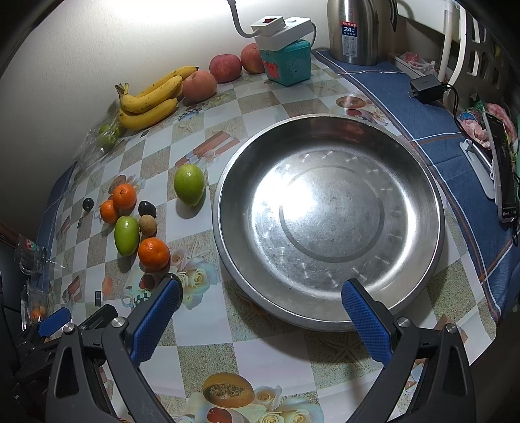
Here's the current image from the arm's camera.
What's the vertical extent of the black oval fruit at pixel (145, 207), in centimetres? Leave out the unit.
2.1

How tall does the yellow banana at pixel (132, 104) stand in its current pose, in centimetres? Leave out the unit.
9.9

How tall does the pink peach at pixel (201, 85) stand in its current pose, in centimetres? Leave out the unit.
5.7

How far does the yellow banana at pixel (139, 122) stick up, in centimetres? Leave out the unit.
5.2

